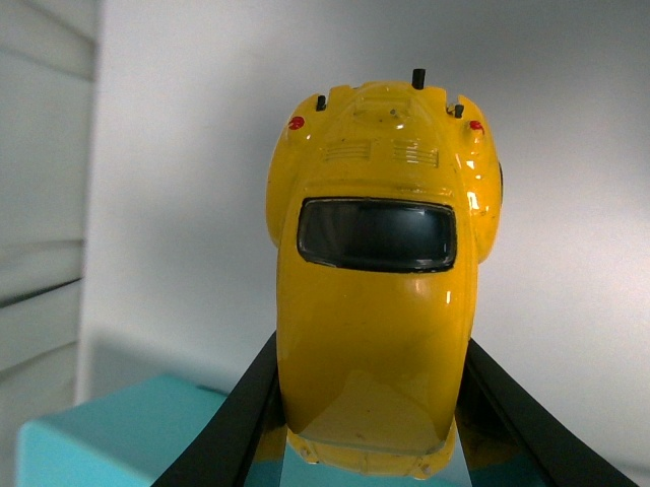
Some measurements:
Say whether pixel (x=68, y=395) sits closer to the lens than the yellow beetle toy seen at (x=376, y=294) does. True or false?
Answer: false
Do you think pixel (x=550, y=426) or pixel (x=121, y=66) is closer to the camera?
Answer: Pixel (x=550, y=426).
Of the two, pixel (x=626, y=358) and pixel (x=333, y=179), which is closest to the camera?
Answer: The nearer one is pixel (x=333, y=179).
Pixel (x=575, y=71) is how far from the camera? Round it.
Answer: The depth is 20 cm.
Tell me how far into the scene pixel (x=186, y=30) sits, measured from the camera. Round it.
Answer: Estimated at 28 cm.
